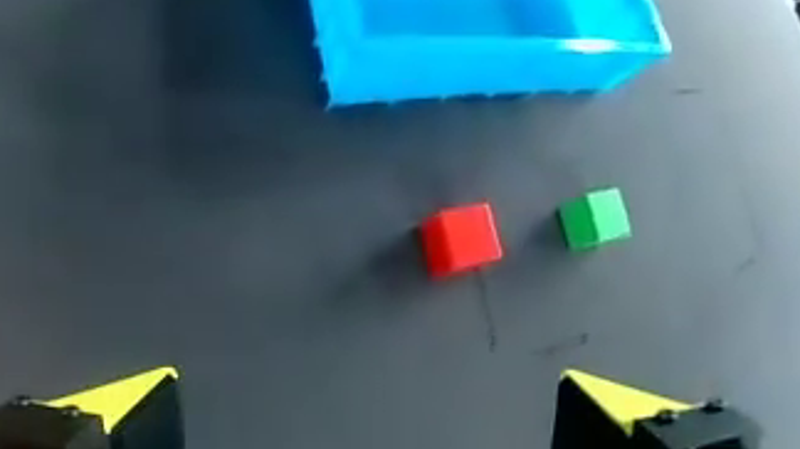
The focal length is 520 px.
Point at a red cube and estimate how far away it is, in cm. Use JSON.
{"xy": [460, 238], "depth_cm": 25.7}
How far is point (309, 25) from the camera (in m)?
0.31
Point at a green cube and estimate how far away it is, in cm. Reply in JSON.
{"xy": [598, 215], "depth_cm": 28.6}
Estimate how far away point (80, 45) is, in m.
0.27
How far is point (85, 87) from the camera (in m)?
0.26
